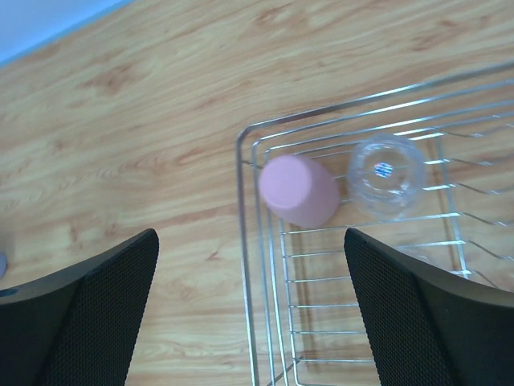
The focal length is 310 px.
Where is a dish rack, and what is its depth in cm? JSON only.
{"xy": [307, 339], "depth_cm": 38.8}
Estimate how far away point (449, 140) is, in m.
0.367
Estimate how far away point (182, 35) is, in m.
0.535
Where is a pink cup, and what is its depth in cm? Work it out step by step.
Location: (299, 189)
Opposite edges: (284, 219), (313, 161)
Size in the image = √((313 - 284)² + (219 - 161)²) = 65 px
True size ≈ 6.4 cm
Depth = focal length · true size / size in the image = 310 · 6.4 / 65 = 30.5 cm
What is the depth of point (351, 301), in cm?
37.8
